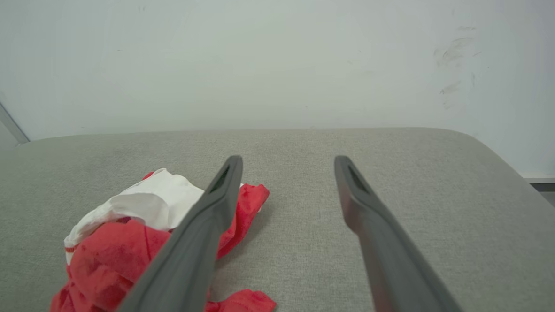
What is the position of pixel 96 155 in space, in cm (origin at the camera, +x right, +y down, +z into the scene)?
(-36.0, -0.2, 46.0)

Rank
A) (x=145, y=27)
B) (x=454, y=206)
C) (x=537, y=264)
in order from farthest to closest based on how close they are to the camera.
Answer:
1. (x=145, y=27)
2. (x=454, y=206)
3. (x=537, y=264)

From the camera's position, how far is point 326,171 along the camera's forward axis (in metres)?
0.35

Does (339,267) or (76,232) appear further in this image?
(339,267)

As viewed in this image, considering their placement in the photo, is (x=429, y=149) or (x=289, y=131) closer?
(x=429, y=149)

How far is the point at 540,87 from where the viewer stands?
1.713ft

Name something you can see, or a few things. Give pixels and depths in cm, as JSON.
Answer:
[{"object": "wall", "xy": [220, 52], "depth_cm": 57.5}, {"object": "garment", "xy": [107, 260], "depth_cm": 15.3}]

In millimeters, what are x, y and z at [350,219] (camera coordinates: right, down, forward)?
(27, 24, 86)

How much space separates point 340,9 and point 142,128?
666 millimetres

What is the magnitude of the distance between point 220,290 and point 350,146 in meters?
0.30

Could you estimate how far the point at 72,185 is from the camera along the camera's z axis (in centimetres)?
37.8

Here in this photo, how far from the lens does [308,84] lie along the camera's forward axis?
596mm

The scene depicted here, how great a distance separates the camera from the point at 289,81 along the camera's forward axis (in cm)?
59.6

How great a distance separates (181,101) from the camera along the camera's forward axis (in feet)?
2.18

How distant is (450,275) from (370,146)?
23.2 cm

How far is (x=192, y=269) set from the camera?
63mm

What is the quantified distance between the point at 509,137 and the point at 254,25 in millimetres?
768

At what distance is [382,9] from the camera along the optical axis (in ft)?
1.58
